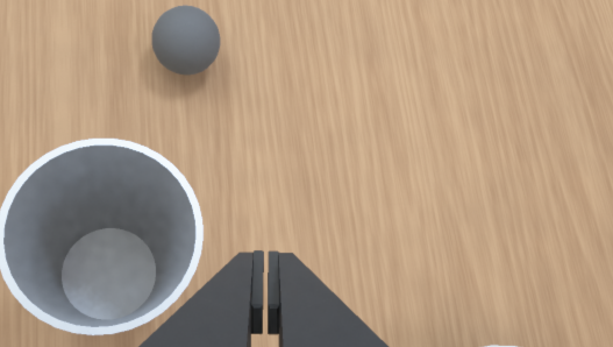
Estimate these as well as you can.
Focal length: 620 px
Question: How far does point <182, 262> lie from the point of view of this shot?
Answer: 281 mm

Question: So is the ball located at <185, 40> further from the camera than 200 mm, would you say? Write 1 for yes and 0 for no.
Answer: 1

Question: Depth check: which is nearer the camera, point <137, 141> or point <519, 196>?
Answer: point <137, 141>

